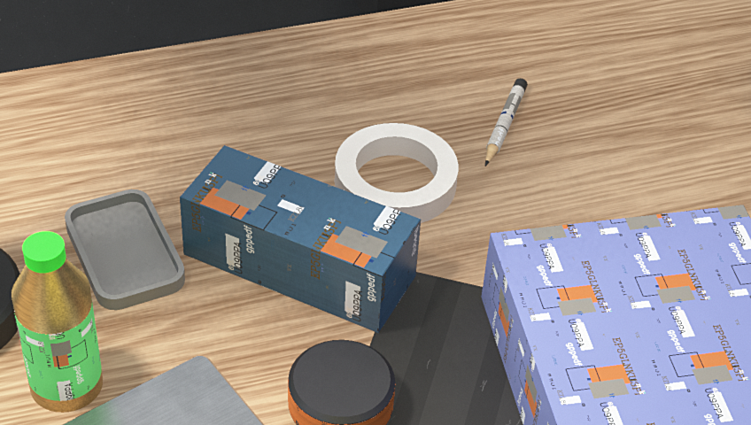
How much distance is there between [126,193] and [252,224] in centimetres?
16.3

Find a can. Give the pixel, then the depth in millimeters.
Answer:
[341,385], 1152 millimeters

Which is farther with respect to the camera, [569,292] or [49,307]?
[569,292]

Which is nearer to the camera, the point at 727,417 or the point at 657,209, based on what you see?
the point at 727,417

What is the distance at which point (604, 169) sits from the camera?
4.580 feet

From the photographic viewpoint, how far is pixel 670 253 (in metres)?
1.21

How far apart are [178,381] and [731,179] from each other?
568 millimetres

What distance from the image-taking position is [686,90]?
1.49 meters

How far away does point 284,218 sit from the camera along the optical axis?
1.23 metres

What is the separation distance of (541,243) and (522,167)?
0.20m

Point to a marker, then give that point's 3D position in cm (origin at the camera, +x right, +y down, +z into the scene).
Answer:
[506, 119], at (12.7, -9.1, 142.2)

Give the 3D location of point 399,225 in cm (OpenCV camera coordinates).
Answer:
(2.0, 1.1, 122.8)

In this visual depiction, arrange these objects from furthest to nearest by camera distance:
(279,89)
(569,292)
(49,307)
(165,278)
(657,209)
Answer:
(279,89) > (657,209) > (165,278) > (569,292) > (49,307)

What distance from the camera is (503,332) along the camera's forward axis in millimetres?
1207

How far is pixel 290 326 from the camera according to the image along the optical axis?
1.24 m

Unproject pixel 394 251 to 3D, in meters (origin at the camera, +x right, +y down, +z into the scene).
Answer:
(0.016, 0.032, 1.207)

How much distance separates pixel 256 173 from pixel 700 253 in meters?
0.38

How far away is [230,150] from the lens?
1284mm

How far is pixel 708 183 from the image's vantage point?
1.39 m
